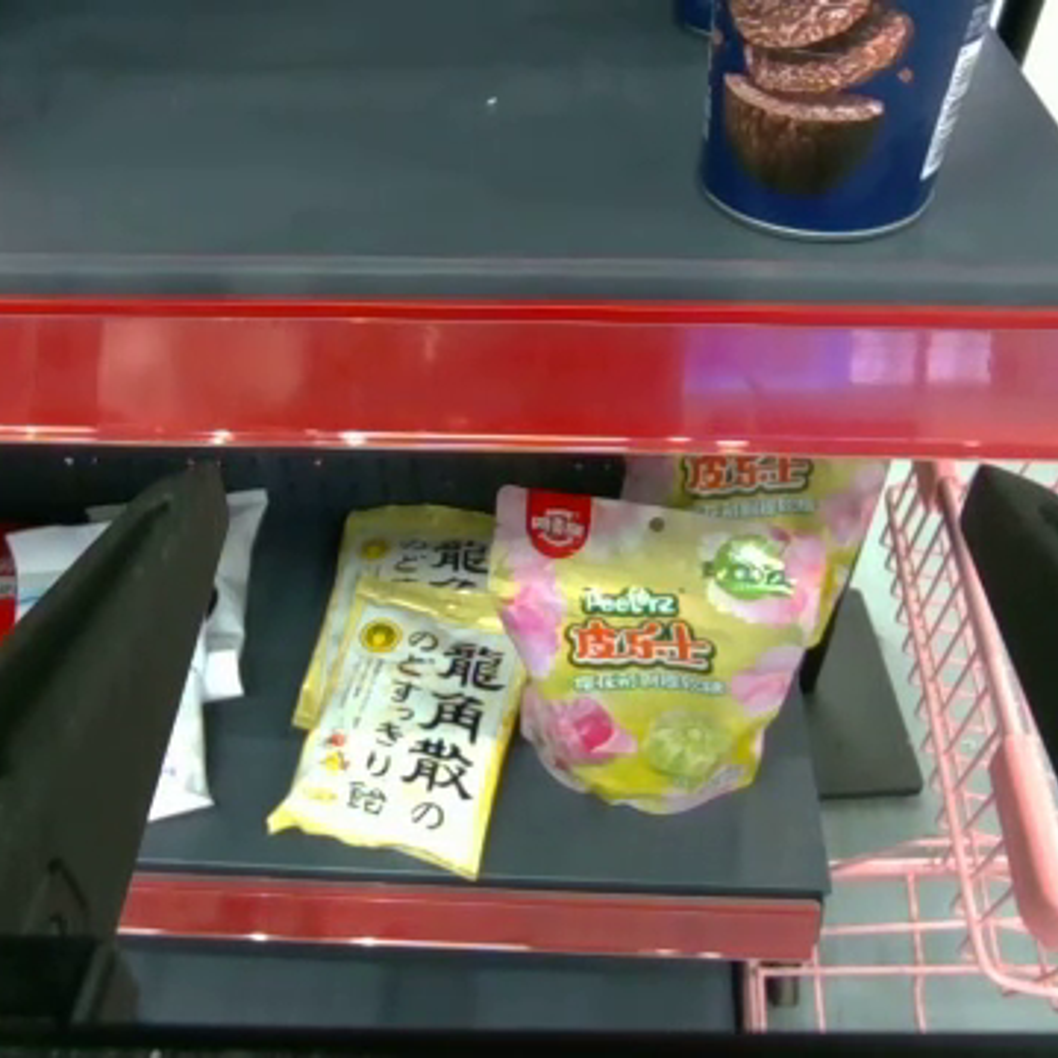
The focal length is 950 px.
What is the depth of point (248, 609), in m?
0.693
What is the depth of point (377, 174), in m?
0.284
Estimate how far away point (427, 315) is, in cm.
24.6
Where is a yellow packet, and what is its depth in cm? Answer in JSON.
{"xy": [407, 745], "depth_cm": 59.4}
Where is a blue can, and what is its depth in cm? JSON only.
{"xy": [836, 72], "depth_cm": 22.8}
